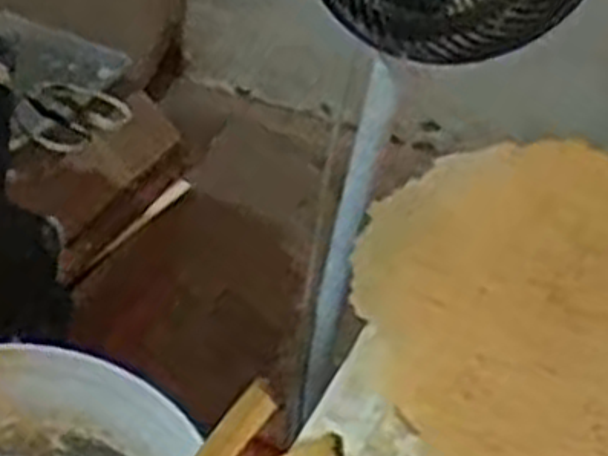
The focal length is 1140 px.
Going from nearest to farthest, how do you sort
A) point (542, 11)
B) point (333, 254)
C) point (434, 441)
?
point (434, 441)
point (542, 11)
point (333, 254)

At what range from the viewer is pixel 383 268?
3.210 ft

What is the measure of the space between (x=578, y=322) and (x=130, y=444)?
406 millimetres

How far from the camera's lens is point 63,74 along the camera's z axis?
62.22 inches

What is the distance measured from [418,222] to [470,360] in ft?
0.50

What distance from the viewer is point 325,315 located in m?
1.54

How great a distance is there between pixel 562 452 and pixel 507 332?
134 mm

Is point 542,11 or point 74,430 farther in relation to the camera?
point 542,11

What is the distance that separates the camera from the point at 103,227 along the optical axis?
1481mm

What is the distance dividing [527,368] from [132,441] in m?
0.32

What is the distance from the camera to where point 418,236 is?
1040 millimetres

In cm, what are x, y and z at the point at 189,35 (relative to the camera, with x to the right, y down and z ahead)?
(-27.6, -46.5, 274.2)

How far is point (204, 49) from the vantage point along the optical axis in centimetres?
272.8

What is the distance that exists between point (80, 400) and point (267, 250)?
109.2 centimetres

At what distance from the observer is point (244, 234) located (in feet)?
6.38

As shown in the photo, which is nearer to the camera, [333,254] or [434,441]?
[434,441]

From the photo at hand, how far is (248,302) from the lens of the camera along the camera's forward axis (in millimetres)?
1938

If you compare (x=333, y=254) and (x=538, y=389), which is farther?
(x=333, y=254)

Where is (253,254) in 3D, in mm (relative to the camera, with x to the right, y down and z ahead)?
(-87, 46, 1967)

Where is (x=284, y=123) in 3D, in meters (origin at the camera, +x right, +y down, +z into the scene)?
(-0.049, -0.257, 2.817)

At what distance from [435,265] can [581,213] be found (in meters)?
0.19

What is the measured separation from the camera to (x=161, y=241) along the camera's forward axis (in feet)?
6.15

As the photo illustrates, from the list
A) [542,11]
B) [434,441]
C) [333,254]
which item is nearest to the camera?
[434,441]
